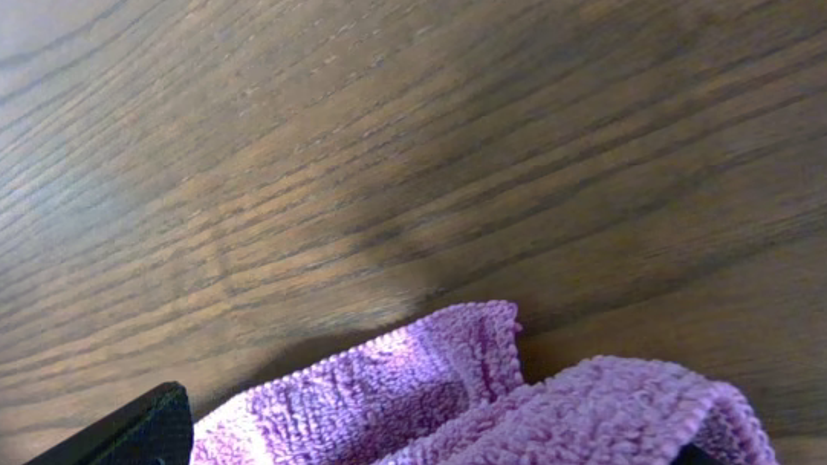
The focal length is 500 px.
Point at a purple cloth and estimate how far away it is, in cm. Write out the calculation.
Position in the image: (405, 430)
Edges: (215, 411), (749, 409)
Size in pixels = sqrt((749 - 215)^2 + (411 - 409)^2) = 534 px
Real size ≈ 14.0 cm
Depth = focal length * real size / size in pixels = 500 * 14.0 / 534 = 13.1 cm
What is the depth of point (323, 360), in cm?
14.1
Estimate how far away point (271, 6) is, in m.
0.16
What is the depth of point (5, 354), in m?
0.22
